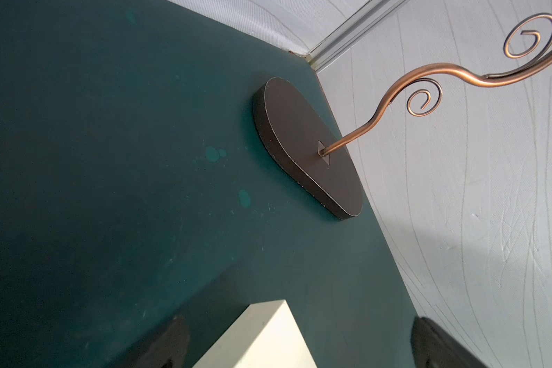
* **the jewelry stand near (305, 148) horizontal offset from tool tip:** Right 5 mm.
* **remaining stroke from the gripper tips to the jewelry stand near (305, 148):** 209 mm.
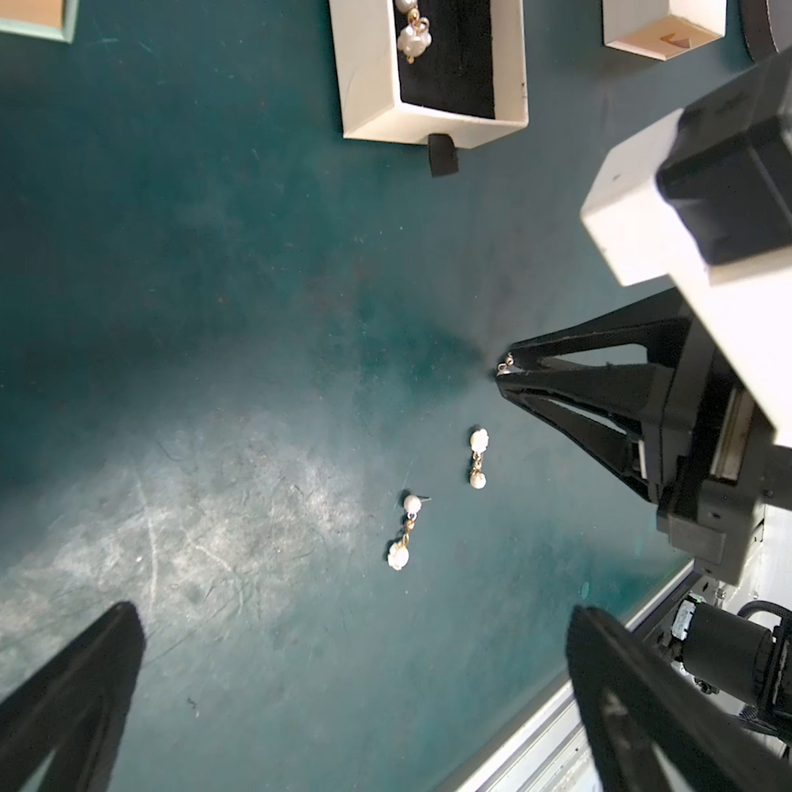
* **the pearl earring near (413, 33) horizontal offset from tool tip:** Right 19 mm.
* **remaining stroke from the gripper tips to the pearl earring near (413, 33):** 127 mm.
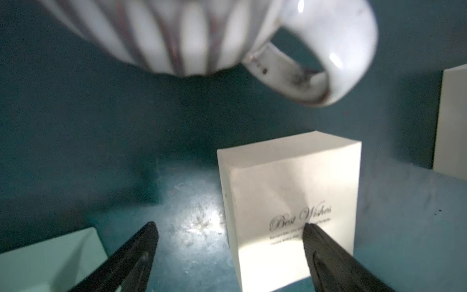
* **the white box near (290, 202) horizontal offset from tool tip:** Right 31 mm.
